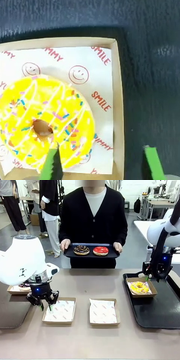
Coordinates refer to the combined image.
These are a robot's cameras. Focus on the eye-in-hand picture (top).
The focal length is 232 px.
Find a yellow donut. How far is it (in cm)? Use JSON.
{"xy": [44, 123], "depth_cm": 19.0}
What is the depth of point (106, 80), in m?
0.18
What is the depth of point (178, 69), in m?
0.20
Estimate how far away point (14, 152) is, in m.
0.21
